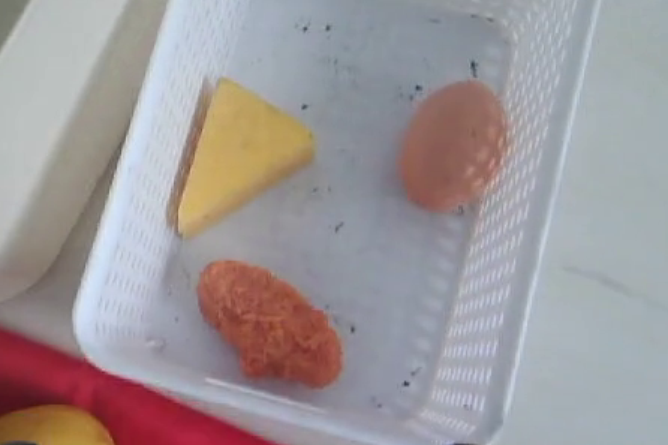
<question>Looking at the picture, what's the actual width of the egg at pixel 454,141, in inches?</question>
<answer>About 1.6 inches, judging by the image.</answer>
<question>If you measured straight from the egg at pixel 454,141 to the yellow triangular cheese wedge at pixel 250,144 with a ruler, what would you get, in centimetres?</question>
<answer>About 8.3 centimetres, straight-line.</answer>
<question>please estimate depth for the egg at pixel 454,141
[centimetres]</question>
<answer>30.1 centimetres or so.</answer>
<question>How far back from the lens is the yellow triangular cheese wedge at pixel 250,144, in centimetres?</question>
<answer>About 31.1 centimetres.</answer>
